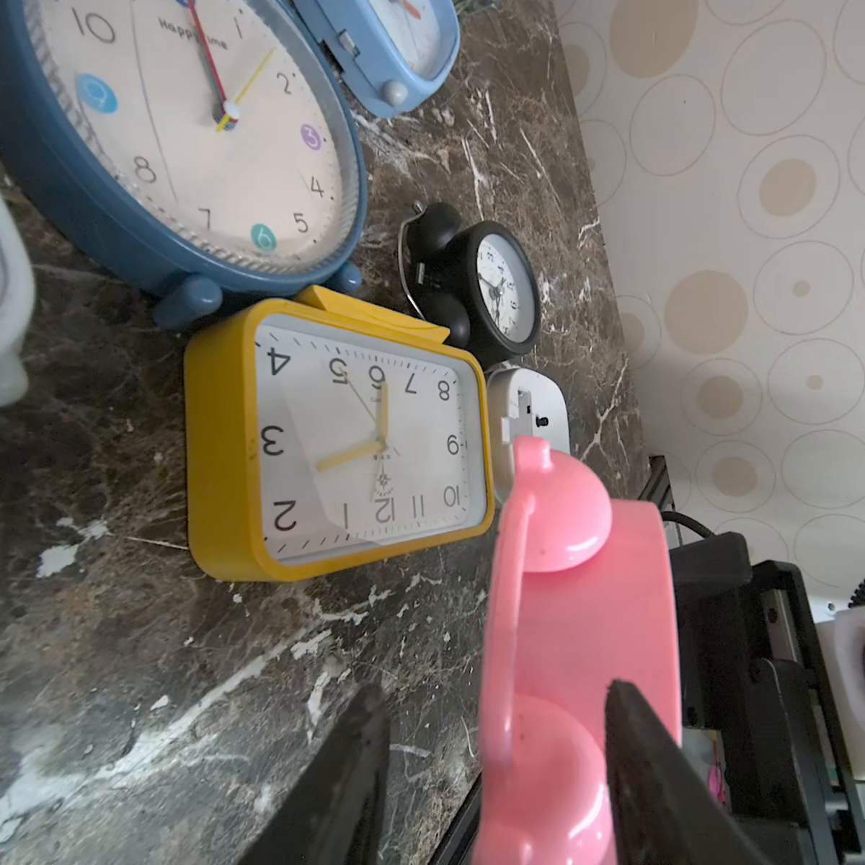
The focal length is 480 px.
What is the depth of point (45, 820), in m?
0.14
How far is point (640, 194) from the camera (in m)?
0.65
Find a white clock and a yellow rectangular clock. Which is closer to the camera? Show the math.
White clock: pixel (526, 409), depth ≈ 33.2 cm
Yellow rectangular clock: pixel (335, 442), depth ≈ 20.6 cm
Depths: 20.6 < 33.2
Answer: yellow rectangular clock
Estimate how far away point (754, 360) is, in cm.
64.2
